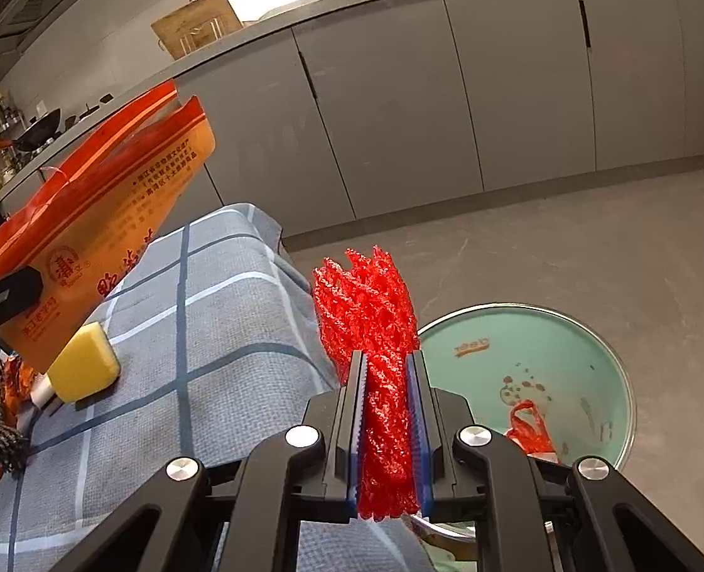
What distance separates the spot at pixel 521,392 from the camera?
About 41.4 centimetres from the camera.
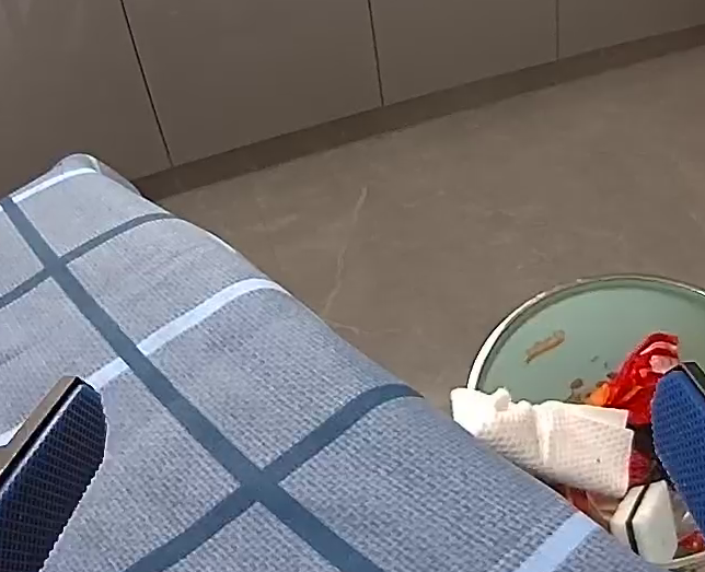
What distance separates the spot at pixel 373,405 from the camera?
About 29.2 centimetres from the camera.
